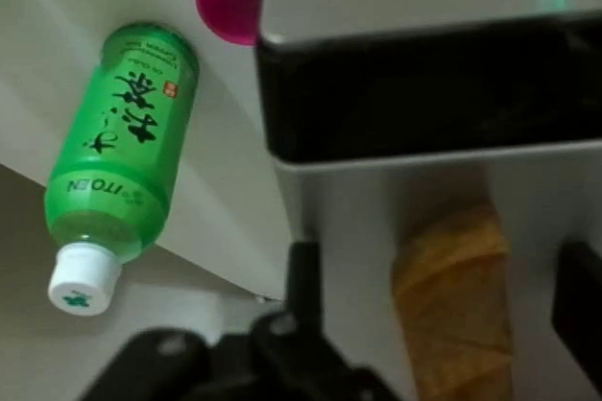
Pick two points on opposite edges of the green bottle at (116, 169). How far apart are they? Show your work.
True span: about 6.4 cm
Endpoints: (61, 151), (173, 188)
Apparent span = sqrt((173 - 61)^2 + (188 - 151)^2) = 118 px
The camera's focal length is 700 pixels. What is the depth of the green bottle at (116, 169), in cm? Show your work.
Depth = focal length * true span / apparent span = 700 * 6.4 / 118 = 38.0 cm
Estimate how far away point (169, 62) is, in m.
0.458
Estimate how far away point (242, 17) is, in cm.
43.6
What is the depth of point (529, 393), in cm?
20.5
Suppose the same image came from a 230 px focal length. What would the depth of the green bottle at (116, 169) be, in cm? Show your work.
Depth = focal length * true span / apparent span = 230 * 6.4 / 118 = 12.5 cm
